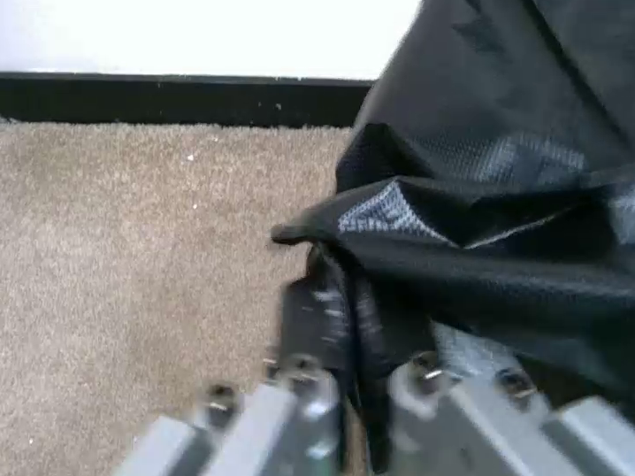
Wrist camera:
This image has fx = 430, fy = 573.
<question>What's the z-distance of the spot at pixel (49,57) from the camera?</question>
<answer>47.3 cm</answer>
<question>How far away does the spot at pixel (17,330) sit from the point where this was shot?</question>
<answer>38.7 cm</answer>
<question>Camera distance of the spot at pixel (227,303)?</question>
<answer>42.0 cm</answer>
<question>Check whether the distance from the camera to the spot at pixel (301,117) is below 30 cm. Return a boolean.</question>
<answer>false</answer>
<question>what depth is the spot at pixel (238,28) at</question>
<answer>48.0 cm</answer>
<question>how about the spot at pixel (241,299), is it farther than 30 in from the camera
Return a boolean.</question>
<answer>false</answer>
